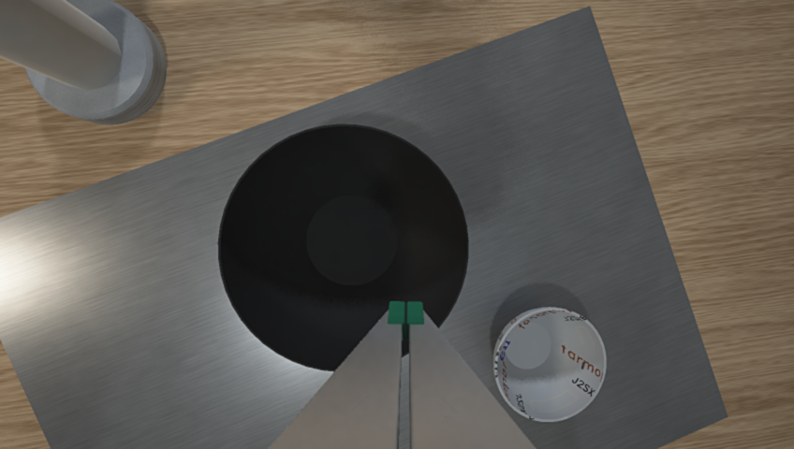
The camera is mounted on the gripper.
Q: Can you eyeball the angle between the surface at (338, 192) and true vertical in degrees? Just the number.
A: 48
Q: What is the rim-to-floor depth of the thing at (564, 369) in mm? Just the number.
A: 39
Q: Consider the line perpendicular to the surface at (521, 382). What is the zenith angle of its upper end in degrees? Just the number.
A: 54
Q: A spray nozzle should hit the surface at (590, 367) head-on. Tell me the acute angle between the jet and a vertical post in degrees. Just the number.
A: 68
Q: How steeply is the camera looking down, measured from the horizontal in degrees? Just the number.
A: 85
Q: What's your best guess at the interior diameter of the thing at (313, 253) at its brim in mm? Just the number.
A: 152
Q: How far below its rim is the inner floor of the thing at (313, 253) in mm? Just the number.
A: 71
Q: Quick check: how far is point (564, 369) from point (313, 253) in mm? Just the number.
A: 230
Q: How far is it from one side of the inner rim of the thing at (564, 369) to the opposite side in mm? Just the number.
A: 84
